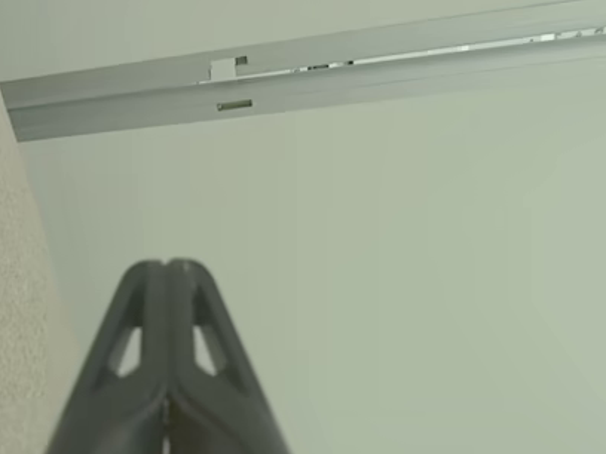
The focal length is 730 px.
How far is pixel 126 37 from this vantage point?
672 mm

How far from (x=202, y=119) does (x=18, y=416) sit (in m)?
0.420

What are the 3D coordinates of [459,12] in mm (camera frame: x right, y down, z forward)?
(129, -183, 663)

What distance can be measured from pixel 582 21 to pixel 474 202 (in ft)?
0.610

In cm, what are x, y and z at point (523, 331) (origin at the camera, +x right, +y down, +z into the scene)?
(23.1, 11.3, 84.2)

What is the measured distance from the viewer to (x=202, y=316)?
0.305 feet

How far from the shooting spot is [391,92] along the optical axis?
0.702 meters

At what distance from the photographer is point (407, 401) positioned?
0.897 meters

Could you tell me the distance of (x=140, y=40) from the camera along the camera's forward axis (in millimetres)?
674

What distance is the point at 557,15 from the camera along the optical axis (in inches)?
26.38

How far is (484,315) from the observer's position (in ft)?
2.727

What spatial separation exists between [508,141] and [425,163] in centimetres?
7.5

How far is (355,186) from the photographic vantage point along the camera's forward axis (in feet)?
2.464

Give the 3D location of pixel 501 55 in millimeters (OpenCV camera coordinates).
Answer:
(168, -149, 685)

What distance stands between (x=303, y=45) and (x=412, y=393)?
1.431 ft

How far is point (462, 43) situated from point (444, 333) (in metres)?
0.324

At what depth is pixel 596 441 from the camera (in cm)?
93.7

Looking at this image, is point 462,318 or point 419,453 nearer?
point 462,318

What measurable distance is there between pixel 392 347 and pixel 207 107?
34.9cm
